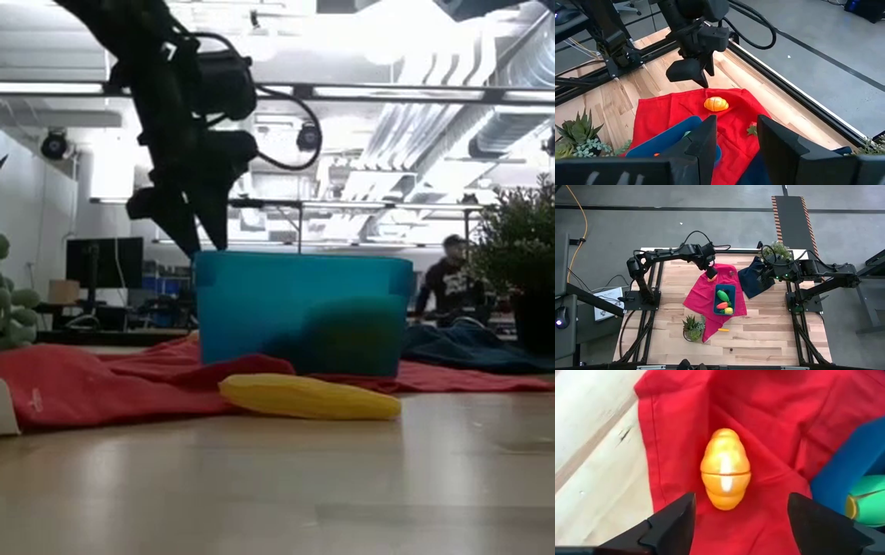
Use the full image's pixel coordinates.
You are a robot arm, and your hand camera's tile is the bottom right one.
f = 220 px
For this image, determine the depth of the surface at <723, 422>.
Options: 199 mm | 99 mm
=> 199 mm
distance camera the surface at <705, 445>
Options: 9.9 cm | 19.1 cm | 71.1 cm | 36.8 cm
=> 19.1 cm
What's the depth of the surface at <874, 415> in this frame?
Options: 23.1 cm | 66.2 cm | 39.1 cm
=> 23.1 cm
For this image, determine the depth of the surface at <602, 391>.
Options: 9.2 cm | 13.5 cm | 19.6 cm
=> 19.6 cm
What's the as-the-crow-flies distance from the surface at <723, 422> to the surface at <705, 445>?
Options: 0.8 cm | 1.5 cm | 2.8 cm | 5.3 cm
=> 2.8 cm
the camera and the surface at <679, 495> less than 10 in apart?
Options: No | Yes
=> Yes
